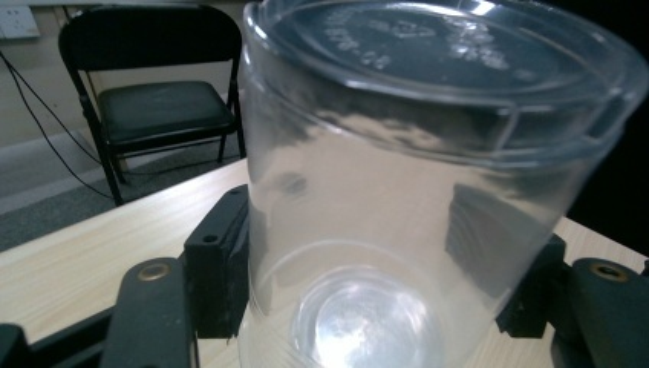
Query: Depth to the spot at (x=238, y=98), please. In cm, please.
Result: about 113.1 cm
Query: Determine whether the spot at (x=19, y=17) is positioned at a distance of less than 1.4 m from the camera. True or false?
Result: true
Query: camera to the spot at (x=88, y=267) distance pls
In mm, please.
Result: about 322 mm
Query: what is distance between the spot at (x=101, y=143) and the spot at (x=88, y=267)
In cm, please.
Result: about 78.4 cm
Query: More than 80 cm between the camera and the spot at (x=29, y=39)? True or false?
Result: true
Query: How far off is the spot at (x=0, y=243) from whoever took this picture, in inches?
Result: about 42.5 in
